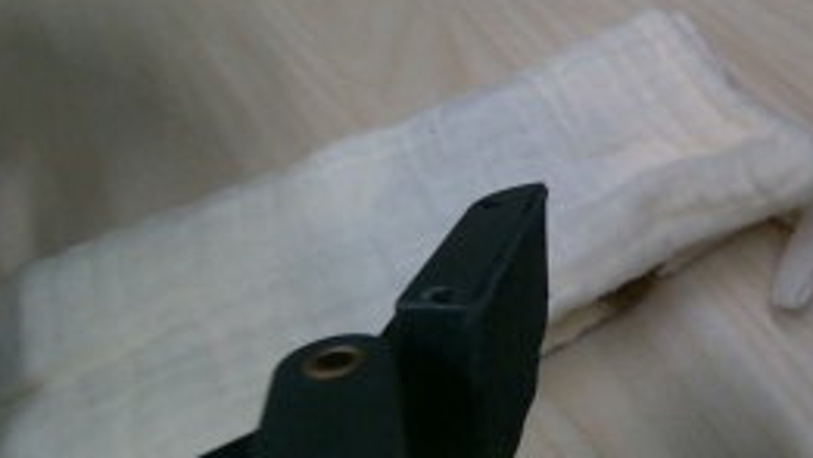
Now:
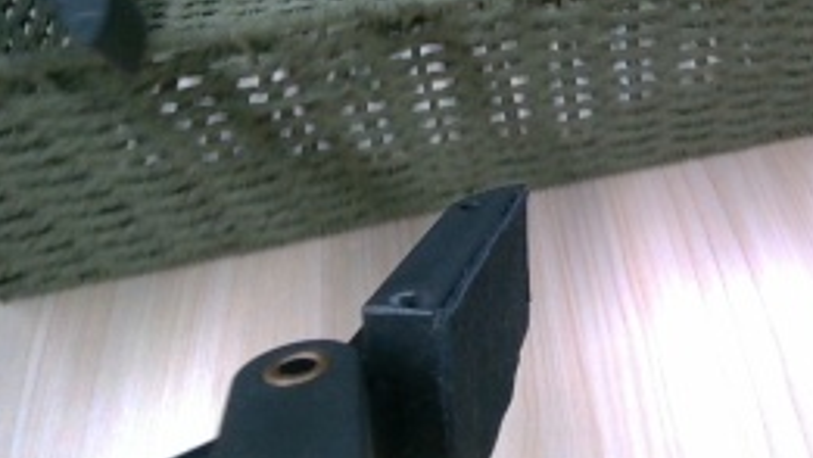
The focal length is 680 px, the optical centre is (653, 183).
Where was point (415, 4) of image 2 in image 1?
out of view
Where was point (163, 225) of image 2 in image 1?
out of view
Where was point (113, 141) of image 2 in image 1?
out of view
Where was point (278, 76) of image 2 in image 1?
out of view
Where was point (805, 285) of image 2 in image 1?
out of view
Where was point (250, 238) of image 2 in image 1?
out of view
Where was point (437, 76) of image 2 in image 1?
out of view
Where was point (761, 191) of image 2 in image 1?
out of view
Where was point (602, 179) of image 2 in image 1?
out of view
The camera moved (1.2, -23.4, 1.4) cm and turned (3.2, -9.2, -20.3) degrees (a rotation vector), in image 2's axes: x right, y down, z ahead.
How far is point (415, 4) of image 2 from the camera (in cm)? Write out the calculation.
Match in image 1: out of view, so can't triangulate
Depth ~ 22.3 cm
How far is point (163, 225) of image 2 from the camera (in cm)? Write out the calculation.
Match in image 1: out of view, so can't triangulate
Depth ~ 26.9 cm
